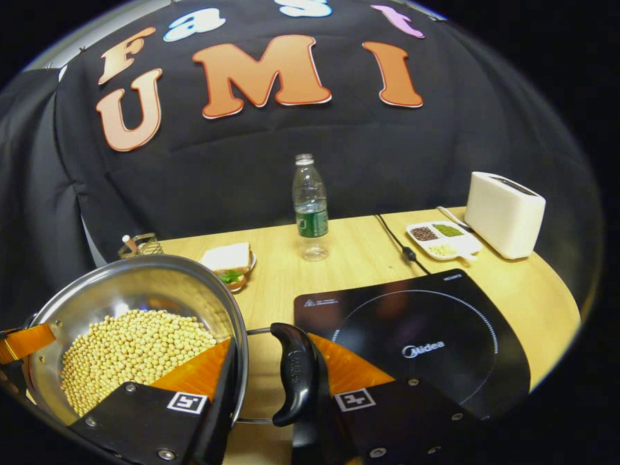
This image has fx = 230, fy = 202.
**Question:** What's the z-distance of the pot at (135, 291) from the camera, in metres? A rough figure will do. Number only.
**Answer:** 0.19

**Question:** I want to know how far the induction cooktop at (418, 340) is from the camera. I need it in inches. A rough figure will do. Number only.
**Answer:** 8

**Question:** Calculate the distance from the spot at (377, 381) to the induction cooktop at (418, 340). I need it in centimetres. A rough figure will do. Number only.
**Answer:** 18

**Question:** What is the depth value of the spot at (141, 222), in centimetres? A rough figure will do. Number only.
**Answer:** 60

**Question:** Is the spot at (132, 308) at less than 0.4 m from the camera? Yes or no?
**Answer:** Yes

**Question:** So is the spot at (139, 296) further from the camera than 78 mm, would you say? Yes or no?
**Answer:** Yes

